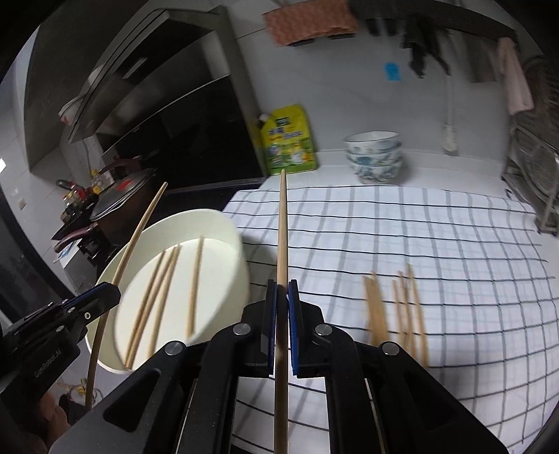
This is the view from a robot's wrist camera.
- depth reading for the yellow pouch at 290,140: 50 cm
- nearest to cam (the checked cloth at 437,238|the point at 234,123): the checked cloth at 437,238
- the point at 428,313 camera distance: 19 cm
- viewer distance to the point at 423,329: 18 cm
- distance camera to the point at 254,382: 19 cm
- distant one of the point at 119,207, the point at 144,143: the point at 144,143
- the point at 453,159 z-depth: 37 cm
